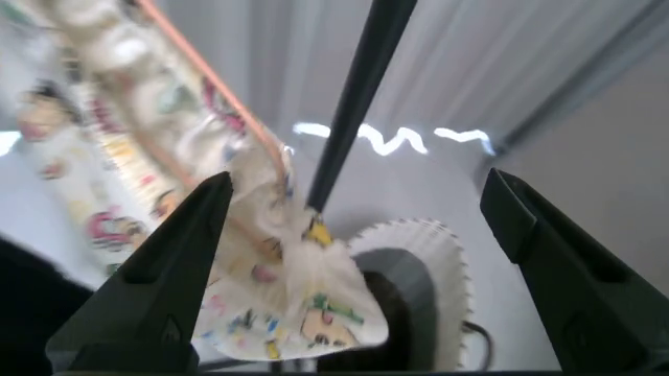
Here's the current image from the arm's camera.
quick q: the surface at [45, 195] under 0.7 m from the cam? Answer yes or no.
No.
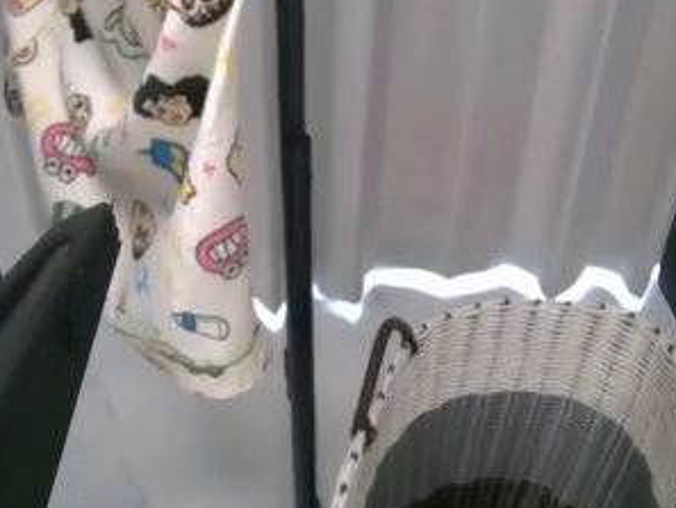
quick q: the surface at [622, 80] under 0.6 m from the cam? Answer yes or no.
No.
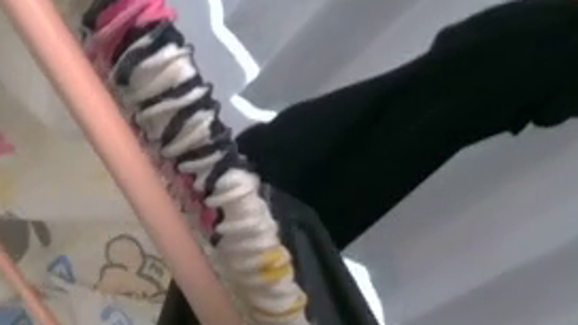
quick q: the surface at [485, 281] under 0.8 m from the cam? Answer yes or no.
No.
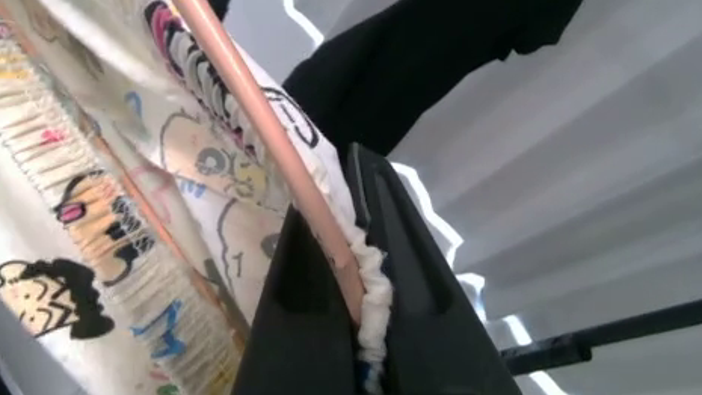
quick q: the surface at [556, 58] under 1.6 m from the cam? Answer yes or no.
Yes.
